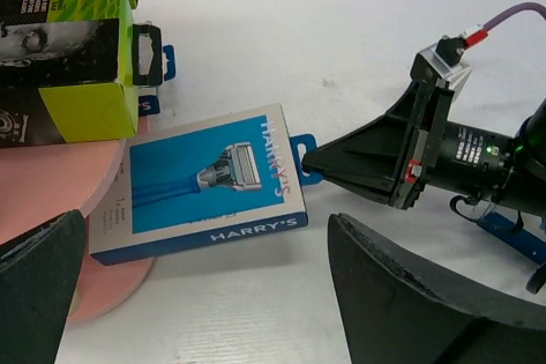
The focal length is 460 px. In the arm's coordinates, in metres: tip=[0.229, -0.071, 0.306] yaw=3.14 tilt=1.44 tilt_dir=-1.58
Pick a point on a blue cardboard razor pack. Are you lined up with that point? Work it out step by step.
Blue cardboard razor pack: at (216, 180)
Spot straight below the gripper: (219, 362)
Error right in the image ≈ -0.003 m
Error up in the image ≈ 0.129 m
Image right, in the arm's axes = (cos(yaw), sin(yaw)) = (cos(3.14), sin(3.14)) = (-1.000, 0.002)
Image up, in the arm's axes = (-sin(yaw), cos(yaw)) = (-0.002, -1.000)
Move = error right × image right + error up × image up = -0.003 × (-1.000, 0.002) + 0.129 × (-0.002, -1.000) = (0.003, -0.129) m
Target = tip + move = (0.229, -0.071) + (0.003, -0.129) = (0.232, -0.200) m
Length of the move = √(0.003² + (-0.129)²) = 0.129 m
Lined up (within 0.02 m)? 0.129 ≥ 0.02, so no
